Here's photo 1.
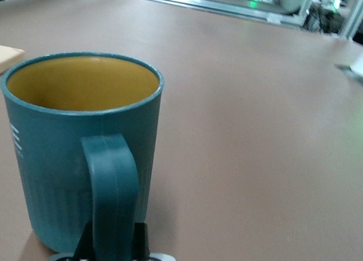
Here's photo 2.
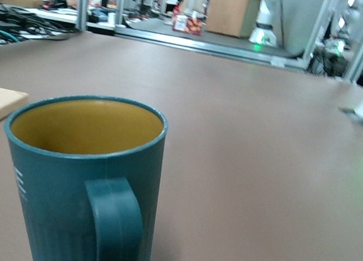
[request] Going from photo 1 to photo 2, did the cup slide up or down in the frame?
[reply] Down
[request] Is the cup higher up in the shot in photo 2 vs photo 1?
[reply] No
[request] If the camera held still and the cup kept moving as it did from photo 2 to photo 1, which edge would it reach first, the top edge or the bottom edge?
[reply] The top edge
